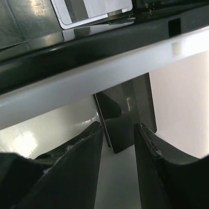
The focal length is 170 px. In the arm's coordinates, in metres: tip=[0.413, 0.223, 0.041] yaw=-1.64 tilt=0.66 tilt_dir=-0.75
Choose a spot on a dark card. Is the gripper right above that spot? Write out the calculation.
Dark card: at (129, 109)
Where the gripper would land: (112, 118)
Error right in the picture: about 0.016 m
Error up in the picture: about 0.008 m
Picture right, in the arm's axes = (cos(yaw), sin(yaw)) = (cos(-1.64), sin(-1.64)) = (-0.069, -0.998)
Picture up, in the arm's axes = (-sin(yaw), cos(yaw)) = (0.998, -0.069)
Move = error right * picture right + error up * picture up = 0.016 * (-0.069, -0.998) + 0.008 * (0.998, -0.069) = (0.007, -0.017) m
New position = tip + move = (0.413, 0.223) + (0.007, -0.017) = (0.420, 0.206) m
Distance to move = sqrt(0.007^2 + (-0.017)^2) = 0.018 m
Lined up (within 0.02 m)? 0.018 < 0.02, so yes
